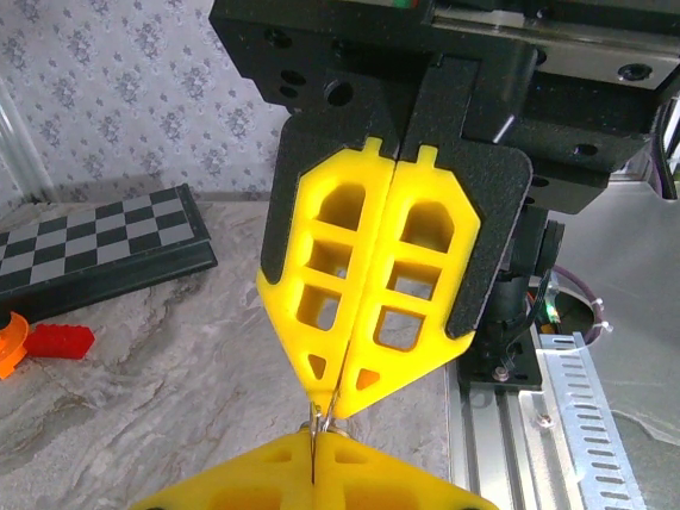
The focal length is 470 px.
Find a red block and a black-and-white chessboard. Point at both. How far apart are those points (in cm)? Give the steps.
Red block: pixel (67, 342), depth ~ 49.6 cm
Black-and-white chessboard: pixel (38, 271), depth ~ 56.7 cm
Gap across the image ~ 10.6 cm
Depth gap = 56.7 - 49.6 = 7.1 cm
Total distance = sqrt(gap across the image**2 + depth gap**2) = sqrt(10.6**2 + 7.1**2) = 12.8 cm
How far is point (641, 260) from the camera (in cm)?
52.5
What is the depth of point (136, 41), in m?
0.692
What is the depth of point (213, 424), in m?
0.414
